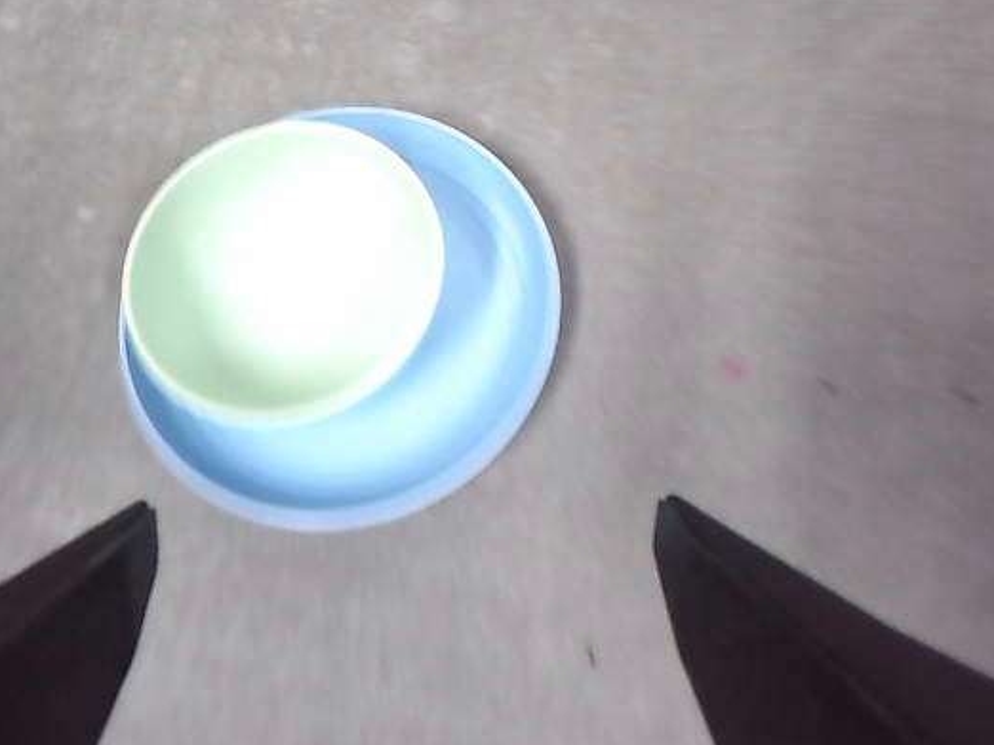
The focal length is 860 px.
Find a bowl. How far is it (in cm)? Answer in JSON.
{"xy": [282, 269], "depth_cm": 42.4}
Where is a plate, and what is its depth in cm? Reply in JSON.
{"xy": [477, 362], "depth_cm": 38.9}
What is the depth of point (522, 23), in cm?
45.9
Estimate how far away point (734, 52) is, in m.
0.435
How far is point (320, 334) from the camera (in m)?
0.409
